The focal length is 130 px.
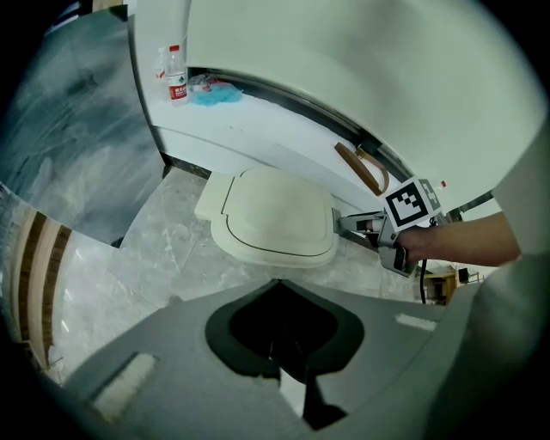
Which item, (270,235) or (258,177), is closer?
(270,235)

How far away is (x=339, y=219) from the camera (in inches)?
11.36

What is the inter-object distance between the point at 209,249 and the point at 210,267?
8.3cm

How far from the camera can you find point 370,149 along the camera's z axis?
485 millimetres

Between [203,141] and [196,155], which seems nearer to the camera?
[203,141]

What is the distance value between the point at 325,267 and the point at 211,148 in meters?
0.817

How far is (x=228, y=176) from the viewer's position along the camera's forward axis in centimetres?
25.7

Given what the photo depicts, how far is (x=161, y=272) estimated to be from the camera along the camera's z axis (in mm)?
440

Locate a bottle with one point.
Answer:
(176, 76)

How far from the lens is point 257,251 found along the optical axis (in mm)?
222

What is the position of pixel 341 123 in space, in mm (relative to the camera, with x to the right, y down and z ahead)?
(304, -439, 485)

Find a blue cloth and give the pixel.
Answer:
(216, 91)

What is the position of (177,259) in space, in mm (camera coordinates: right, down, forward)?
(-444, 188, 487)

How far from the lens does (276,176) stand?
0.952 feet

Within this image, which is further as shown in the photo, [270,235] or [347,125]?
[347,125]

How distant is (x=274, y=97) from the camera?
46.5 centimetres

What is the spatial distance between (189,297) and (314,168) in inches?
27.93

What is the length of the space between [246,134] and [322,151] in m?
0.271

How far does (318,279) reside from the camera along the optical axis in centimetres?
64.5
